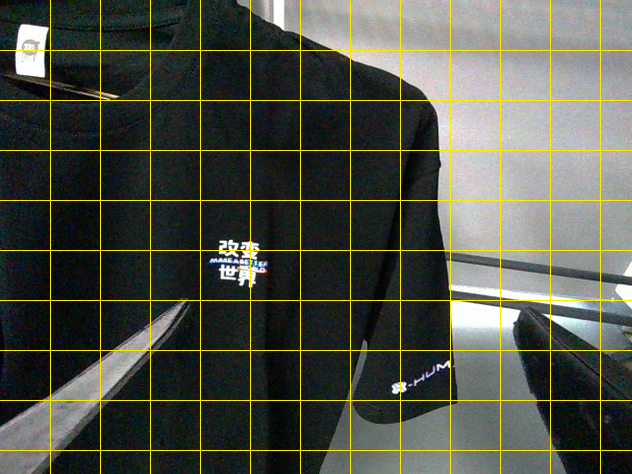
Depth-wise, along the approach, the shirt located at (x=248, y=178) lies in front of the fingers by 18.2 cm.
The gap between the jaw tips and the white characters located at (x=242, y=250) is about 20.8 cm.
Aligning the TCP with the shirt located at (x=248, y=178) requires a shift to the left.
